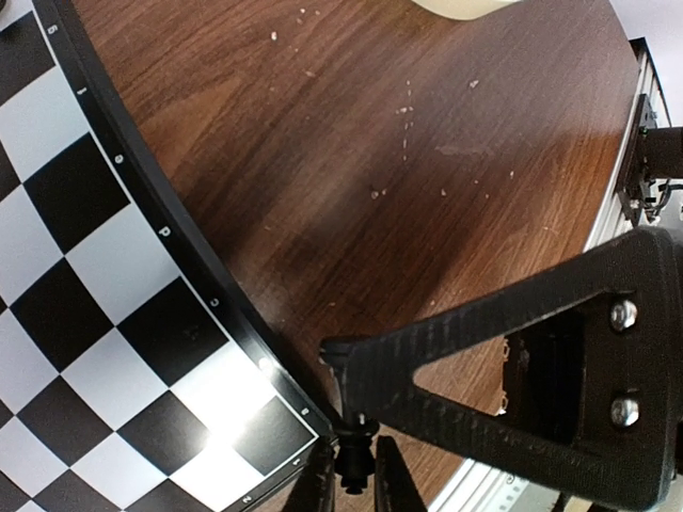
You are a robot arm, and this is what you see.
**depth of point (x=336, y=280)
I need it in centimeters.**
Looks like 16.7 centimeters.

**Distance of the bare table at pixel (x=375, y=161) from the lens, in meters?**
The bare table at pixel (x=375, y=161) sits about 0.169 meters away.

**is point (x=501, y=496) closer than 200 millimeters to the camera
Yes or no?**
no

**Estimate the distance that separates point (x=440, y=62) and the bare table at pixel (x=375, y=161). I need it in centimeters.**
Somewhere around 7.9 centimeters.

